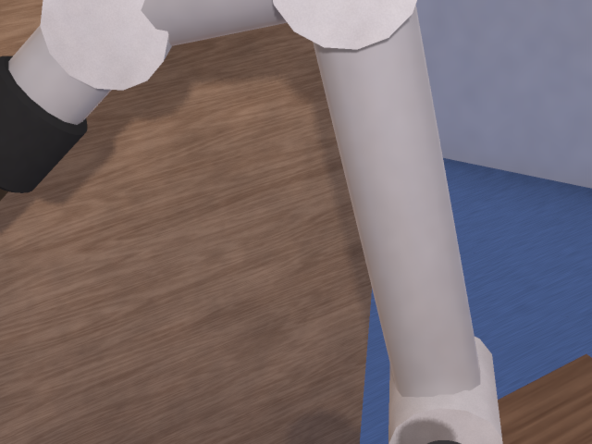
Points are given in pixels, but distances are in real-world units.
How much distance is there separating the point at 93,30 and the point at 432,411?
0.30 m

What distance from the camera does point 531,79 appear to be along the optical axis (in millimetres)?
2567

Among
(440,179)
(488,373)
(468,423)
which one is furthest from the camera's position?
(488,373)

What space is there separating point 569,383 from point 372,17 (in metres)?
0.48

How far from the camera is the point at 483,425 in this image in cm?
55.9

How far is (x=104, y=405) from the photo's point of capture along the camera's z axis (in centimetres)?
96.4

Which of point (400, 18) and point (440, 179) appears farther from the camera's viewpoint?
point (440, 179)

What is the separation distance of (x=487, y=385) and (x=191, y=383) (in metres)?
0.50

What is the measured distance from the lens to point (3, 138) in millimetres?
528

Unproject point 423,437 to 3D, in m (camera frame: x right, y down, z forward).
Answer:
(0.079, 0.134, 0.569)

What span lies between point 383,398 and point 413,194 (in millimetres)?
1478

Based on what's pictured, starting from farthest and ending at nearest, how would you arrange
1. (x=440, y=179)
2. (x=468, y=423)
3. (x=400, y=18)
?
1. (x=468, y=423)
2. (x=440, y=179)
3. (x=400, y=18)

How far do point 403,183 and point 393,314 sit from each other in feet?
0.30

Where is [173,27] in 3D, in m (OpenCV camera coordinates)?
(-0.066, -0.105, 0.495)

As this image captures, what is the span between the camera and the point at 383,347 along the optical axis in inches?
80.74

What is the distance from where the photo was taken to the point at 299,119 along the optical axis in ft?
3.06

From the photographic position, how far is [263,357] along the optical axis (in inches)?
42.19

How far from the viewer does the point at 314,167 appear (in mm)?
975

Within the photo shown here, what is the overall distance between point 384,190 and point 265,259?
51.7 centimetres

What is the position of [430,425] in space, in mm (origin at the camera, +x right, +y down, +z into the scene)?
(83, 125, 563)

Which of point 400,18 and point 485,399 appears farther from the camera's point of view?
point 485,399

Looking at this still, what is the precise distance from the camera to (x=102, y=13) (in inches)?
19.60

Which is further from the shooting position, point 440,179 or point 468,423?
point 468,423
